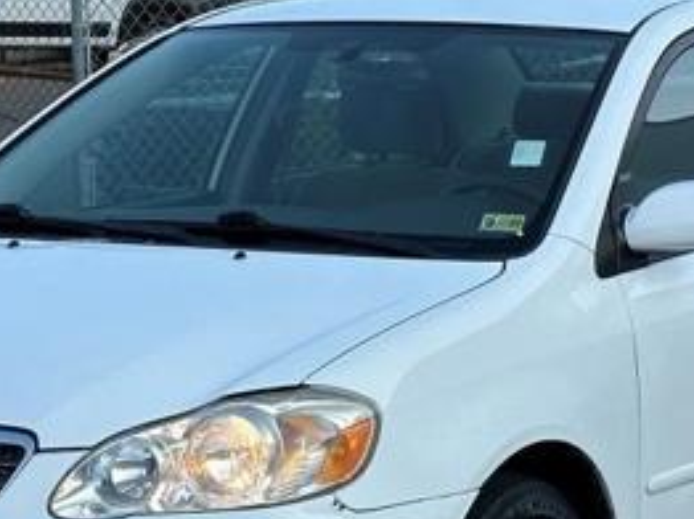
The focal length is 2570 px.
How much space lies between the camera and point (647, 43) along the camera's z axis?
556 cm

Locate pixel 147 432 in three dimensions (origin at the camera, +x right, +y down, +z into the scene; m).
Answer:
(-0.34, 0.29, 4.34)

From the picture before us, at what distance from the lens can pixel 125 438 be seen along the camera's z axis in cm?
433

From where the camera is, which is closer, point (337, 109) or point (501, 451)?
point (501, 451)

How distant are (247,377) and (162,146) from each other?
1390mm

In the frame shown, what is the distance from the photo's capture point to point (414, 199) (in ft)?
17.3

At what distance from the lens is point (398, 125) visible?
5.48 meters

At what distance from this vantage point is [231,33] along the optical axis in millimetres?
6070

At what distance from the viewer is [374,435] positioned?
4409 millimetres

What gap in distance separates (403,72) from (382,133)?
21 cm

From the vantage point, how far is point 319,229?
521cm

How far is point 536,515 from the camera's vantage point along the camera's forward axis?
4.75 m

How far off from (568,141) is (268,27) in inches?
39.0

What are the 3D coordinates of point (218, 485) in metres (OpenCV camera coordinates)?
(-0.22, 0.38, 4.32)

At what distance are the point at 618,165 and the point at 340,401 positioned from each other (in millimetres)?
1116

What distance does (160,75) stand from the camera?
605 centimetres

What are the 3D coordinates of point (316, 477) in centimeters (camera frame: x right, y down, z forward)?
(-5, 37, 435)

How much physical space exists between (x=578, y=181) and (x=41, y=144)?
1.41 meters

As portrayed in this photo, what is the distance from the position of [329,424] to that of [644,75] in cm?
144
